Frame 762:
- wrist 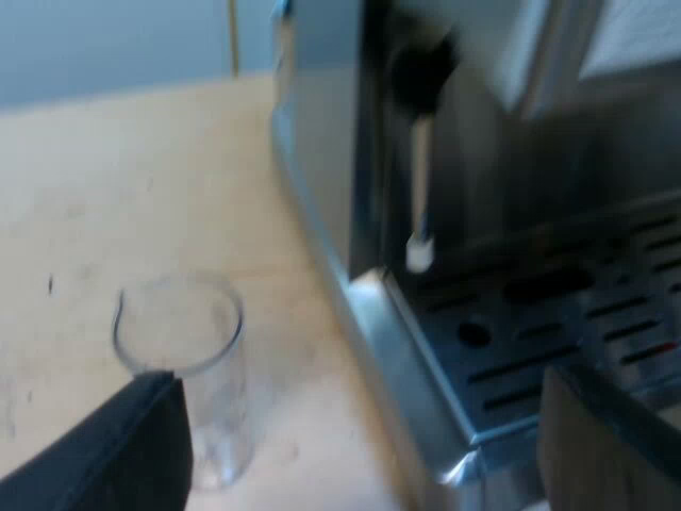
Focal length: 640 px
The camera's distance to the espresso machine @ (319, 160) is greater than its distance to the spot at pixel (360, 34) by 94 mm.
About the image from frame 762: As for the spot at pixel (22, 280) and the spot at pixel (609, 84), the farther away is the spot at pixel (22, 280).
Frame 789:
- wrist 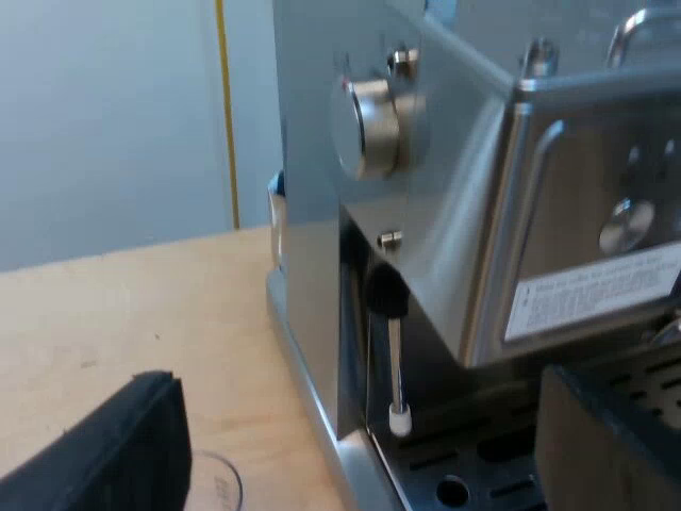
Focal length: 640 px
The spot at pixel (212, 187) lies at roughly 1050 mm from the camera.
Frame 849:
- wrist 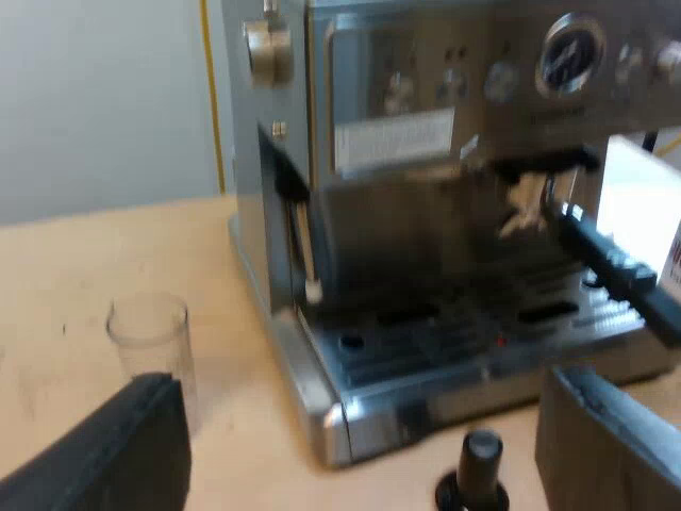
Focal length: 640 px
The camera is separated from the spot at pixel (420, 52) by 321 mm.
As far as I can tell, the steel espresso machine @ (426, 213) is 525 mm from the camera.
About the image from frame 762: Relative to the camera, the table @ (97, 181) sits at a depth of 496 mm.
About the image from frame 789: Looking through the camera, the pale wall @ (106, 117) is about 927 mm away.
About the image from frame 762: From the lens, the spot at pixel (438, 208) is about 346 mm away.
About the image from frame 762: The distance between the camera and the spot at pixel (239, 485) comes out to 339 mm.
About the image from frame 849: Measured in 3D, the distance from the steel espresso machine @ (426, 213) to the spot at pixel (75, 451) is 456 mm.
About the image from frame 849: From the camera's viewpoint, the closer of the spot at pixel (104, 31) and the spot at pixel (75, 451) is the spot at pixel (75, 451).
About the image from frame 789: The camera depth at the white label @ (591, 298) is 217 mm.
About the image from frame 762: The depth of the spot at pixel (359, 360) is 366 mm.
